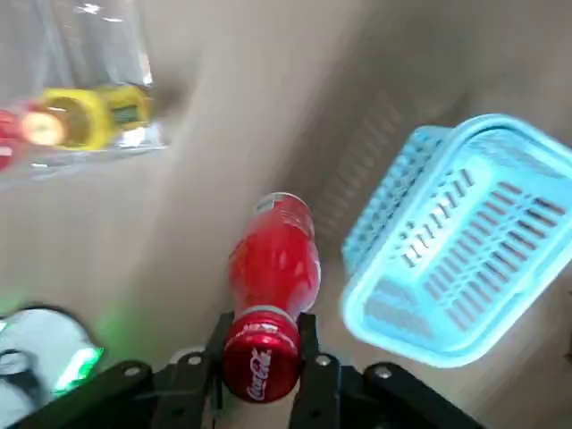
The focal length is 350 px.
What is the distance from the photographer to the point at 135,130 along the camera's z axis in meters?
0.508

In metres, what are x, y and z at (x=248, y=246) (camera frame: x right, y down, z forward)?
(-0.020, 0.013, 0.173)

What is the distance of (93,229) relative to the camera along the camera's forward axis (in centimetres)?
56.9

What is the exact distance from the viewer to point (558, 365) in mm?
772

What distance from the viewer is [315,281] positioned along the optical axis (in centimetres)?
17.3

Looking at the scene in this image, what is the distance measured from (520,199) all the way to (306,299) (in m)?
0.497

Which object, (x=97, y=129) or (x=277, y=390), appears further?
(x=97, y=129)

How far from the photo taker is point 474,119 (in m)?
0.384

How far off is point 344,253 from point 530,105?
1.231 feet

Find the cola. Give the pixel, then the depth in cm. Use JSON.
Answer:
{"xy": [273, 269], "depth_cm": 15.6}

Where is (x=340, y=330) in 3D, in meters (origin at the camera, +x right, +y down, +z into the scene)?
(0.107, 0.221, 0.691)

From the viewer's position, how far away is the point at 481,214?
0.568m

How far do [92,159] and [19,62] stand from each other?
151 millimetres

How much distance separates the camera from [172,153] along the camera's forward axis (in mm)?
531

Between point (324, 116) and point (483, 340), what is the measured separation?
1.305ft

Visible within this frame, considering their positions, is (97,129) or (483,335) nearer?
(97,129)

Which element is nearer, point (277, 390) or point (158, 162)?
point (277, 390)

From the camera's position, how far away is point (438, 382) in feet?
2.521
